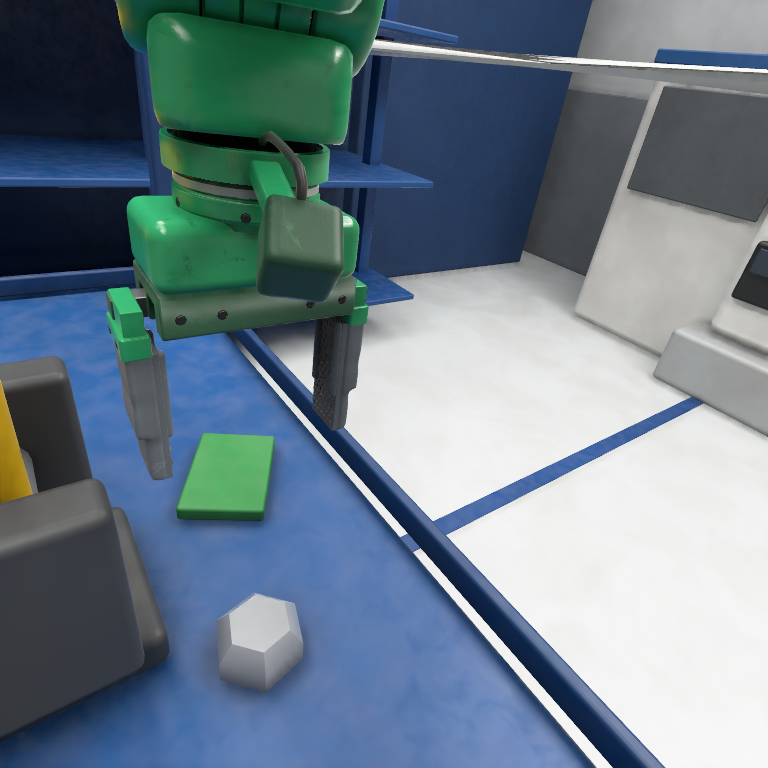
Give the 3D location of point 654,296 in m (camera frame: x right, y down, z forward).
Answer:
(1.683, -0.544, 3.104)

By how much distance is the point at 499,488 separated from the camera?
1936mm

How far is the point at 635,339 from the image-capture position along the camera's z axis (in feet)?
10.699

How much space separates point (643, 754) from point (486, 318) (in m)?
3.130

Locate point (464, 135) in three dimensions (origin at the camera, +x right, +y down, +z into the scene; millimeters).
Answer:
(569, -1756, 3526)

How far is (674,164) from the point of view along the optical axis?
9.250 ft

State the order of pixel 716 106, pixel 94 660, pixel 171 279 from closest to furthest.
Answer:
pixel 171 279, pixel 94 660, pixel 716 106

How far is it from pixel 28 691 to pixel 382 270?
3.560 metres

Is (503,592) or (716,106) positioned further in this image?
(716,106)

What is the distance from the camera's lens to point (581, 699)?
39.0 centimetres

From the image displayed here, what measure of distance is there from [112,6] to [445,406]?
87.91 inches

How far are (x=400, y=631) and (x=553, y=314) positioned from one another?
3.439m

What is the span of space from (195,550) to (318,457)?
7.48 inches

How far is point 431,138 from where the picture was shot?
3380mm

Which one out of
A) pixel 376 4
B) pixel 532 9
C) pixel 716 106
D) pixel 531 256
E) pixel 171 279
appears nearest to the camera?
pixel 376 4

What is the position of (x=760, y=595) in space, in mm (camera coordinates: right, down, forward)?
(1249, 702, 1655)

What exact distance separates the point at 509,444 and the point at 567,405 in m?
0.539

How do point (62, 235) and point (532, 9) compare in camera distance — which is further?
point (532, 9)

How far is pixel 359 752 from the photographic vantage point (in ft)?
1.208

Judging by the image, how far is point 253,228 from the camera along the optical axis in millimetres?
205

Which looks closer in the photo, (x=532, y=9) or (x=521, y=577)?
(x=521, y=577)

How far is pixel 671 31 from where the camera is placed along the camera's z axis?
141.20 inches

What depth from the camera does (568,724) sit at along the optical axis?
1.233 m
